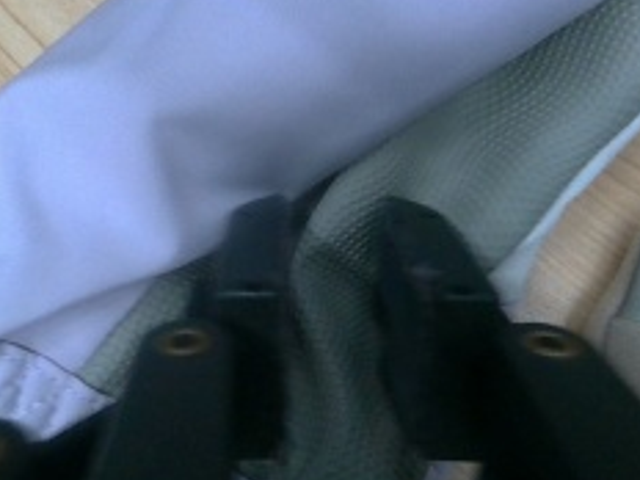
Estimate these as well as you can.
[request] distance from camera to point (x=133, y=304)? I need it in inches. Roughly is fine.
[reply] 4 inches
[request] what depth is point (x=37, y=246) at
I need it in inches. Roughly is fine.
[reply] 3 inches
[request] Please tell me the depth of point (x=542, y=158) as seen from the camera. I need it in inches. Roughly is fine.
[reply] 4 inches
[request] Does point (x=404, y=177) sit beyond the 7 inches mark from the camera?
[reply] no
